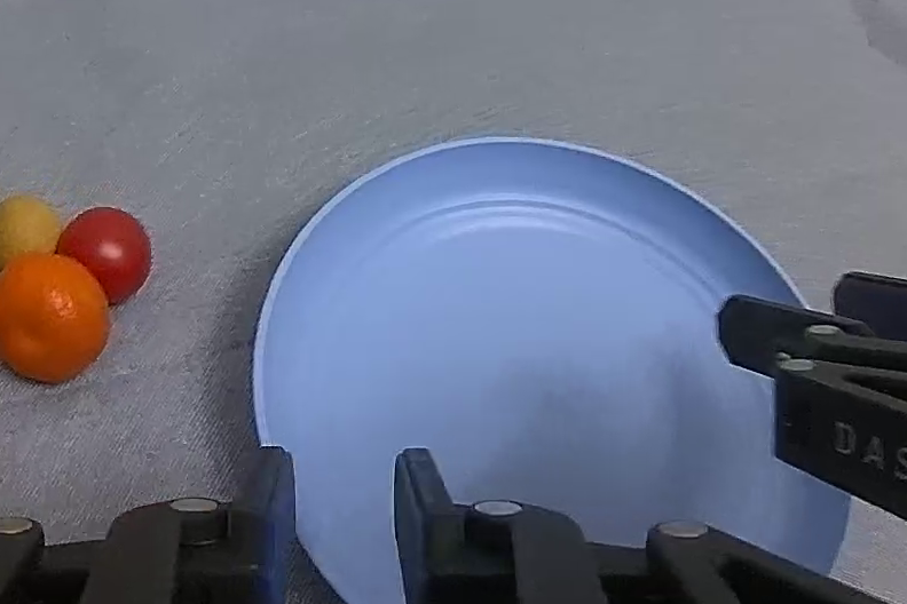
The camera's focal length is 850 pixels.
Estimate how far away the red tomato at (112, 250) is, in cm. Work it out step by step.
Actual span ≈ 3.0 cm
Opposite edges: (77, 216), (143, 281)
Span in pixels = √((143 − 77)² + (281 − 216)²) = 93 px
Distance = focal length × actual span / span in pixels = 850 × 3.0 / 93 = 27.4 cm
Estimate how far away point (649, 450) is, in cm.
25.8
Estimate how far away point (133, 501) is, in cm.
23.0
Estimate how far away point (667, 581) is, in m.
0.086
